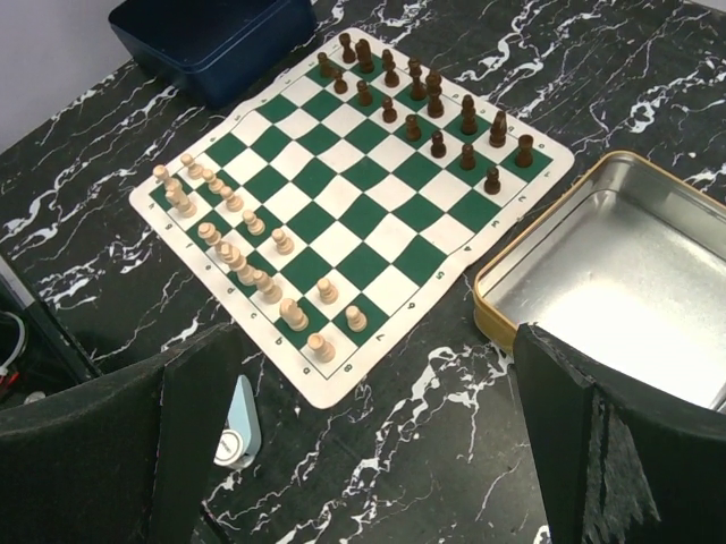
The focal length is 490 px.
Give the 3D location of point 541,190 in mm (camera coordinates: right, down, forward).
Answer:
(166, -75, 446)

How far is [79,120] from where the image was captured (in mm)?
625

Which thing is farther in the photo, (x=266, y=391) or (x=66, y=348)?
(x=66, y=348)

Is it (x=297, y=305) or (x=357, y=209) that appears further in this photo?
(x=357, y=209)

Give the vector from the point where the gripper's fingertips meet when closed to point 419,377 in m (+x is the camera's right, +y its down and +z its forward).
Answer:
(0.042, 0.066, 0.242)

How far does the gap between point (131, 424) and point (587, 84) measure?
0.540 metres

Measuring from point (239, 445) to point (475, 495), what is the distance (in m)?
0.176

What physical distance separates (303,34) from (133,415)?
598 millimetres

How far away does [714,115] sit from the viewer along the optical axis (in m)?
0.450

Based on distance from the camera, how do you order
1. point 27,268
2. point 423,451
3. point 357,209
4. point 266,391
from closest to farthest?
point 423,451, point 266,391, point 357,209, point 27,268

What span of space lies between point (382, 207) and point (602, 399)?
15.58 inches

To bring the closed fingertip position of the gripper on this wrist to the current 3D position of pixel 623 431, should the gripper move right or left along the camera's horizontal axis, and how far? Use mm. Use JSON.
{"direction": "right", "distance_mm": 38}

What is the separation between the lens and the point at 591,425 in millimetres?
88

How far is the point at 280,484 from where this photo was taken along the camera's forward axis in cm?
37.6

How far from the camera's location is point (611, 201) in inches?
16.59

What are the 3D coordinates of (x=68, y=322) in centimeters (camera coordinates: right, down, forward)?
(-27.9, 4.8, 48.6)

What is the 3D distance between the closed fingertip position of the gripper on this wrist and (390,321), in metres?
0.269

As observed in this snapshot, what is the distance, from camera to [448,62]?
549 mm

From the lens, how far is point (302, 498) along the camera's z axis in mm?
368

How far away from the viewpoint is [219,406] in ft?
0.441

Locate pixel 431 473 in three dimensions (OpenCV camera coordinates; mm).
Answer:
(51, 148, 356)

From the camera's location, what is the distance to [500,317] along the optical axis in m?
0.344

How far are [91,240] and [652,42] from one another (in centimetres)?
63.2

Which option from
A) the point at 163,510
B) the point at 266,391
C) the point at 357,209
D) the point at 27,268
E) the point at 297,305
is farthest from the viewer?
the point at 27,268

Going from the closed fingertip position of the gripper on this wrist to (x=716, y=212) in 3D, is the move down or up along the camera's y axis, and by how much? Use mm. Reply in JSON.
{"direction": "up", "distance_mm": 65}

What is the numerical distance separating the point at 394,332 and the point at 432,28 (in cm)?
38.4

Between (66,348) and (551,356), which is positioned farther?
(66,348)
